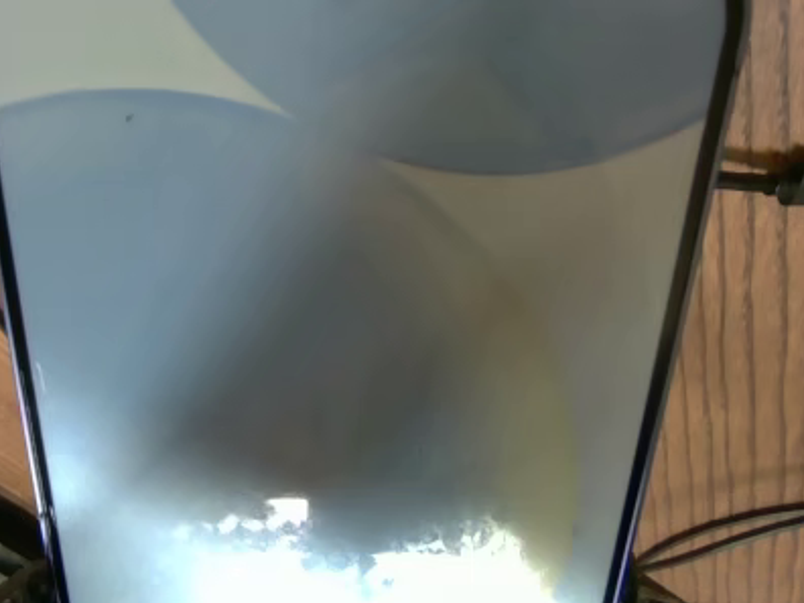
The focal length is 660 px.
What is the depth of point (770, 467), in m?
0.297
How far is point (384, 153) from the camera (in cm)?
6.5
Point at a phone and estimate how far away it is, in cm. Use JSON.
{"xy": [348, 202], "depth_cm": 6.7}
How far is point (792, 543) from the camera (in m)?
0.352
